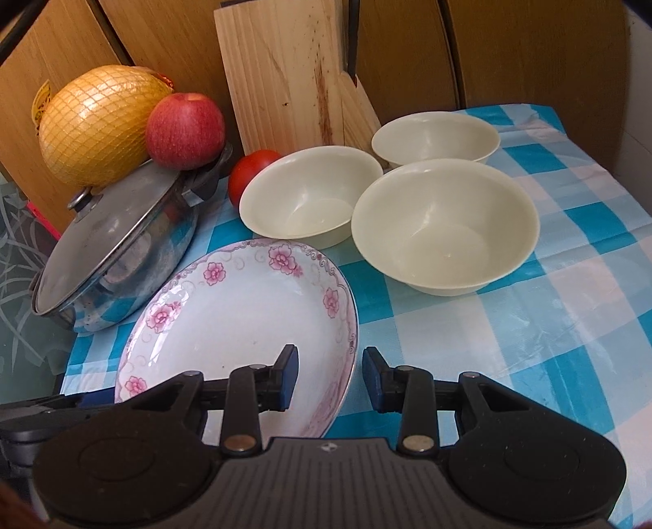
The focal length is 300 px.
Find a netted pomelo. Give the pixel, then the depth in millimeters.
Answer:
(98, 122), 199 millimeters

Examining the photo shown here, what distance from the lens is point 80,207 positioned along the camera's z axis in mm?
251

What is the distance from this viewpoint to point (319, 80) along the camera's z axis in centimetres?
23.3

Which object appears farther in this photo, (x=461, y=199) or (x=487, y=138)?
(x=487, y=138)

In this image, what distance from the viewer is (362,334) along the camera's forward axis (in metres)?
0.19

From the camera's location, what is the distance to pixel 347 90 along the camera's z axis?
0.24 metres

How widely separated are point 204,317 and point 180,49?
313mm

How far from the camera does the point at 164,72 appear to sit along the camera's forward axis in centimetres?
26.5

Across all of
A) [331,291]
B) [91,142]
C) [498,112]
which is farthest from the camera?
[498,112]

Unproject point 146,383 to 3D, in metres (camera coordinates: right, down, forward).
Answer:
(-0.137, 0.076, 0.189)

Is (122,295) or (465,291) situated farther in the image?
(122,295)

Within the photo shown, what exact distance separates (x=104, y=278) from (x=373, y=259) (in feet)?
0.72

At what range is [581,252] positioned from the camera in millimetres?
167

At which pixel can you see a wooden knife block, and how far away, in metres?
[289, 77], 0.232 metres

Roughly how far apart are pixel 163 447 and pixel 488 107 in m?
0.46

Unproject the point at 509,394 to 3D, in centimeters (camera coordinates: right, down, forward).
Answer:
(5.2, 3.2, 7.2)

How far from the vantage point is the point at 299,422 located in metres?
0.14

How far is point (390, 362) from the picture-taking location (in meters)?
0.17

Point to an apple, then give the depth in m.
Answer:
[186, 130], 0.221 m

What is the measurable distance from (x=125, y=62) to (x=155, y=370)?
377 millimetres
